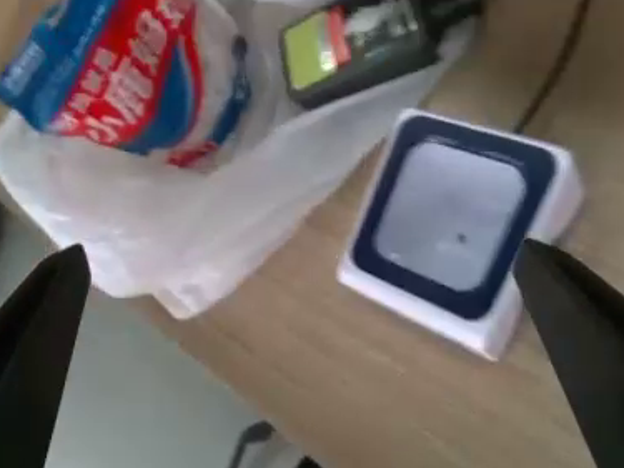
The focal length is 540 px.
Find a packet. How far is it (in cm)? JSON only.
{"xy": [125, 75], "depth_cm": 37.8}
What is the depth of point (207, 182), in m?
0.37
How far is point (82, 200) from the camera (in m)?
0.38
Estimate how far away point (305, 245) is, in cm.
38.8
